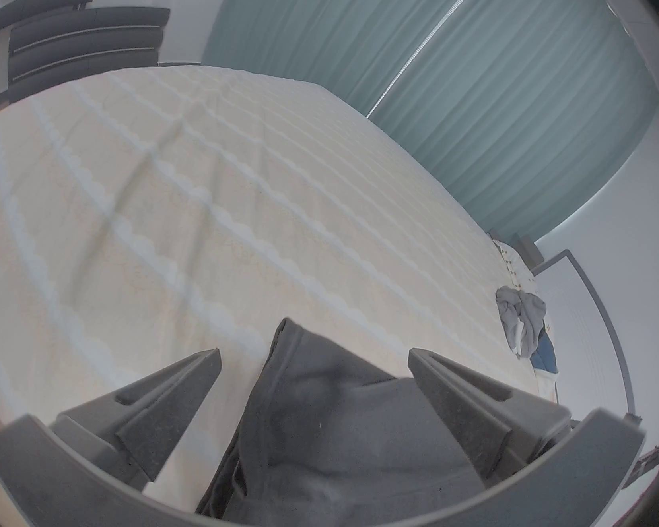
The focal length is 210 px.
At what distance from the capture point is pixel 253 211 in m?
0.204

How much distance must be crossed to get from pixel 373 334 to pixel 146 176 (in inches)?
11.12

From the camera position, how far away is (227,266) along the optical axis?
15.9cm

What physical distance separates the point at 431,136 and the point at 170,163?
1580mm

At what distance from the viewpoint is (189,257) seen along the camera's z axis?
0.142 m

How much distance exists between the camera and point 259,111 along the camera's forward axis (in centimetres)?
33.8

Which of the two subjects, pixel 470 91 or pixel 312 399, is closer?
pixel 312 399

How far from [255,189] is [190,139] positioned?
0.115m

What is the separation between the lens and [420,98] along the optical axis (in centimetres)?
108.3

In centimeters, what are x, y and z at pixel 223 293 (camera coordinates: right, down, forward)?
(-8.1, 2.4, 14.7)

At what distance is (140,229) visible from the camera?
4.91 inches

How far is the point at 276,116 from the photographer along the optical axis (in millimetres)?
361

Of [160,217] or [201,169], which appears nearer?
[160,217]

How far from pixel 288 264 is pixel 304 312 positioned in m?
0.050

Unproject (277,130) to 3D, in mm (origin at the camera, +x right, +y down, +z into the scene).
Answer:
(-92, -244, 328)

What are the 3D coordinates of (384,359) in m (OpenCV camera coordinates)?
(0.059, 0.100, 0.203)

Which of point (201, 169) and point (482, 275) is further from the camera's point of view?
point (482, 275)

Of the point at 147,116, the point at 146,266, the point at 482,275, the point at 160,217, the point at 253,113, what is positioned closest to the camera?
the point at 146,266

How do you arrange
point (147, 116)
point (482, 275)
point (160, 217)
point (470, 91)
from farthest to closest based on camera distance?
1. point (470, 91)
2. point (482, 275)
3. point (147, 116)
4. point (160, 217)

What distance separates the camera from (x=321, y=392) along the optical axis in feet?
0.474

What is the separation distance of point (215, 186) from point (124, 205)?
0.305 ft

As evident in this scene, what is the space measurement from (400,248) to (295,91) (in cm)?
66.5

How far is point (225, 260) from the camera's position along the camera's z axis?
0.527ft
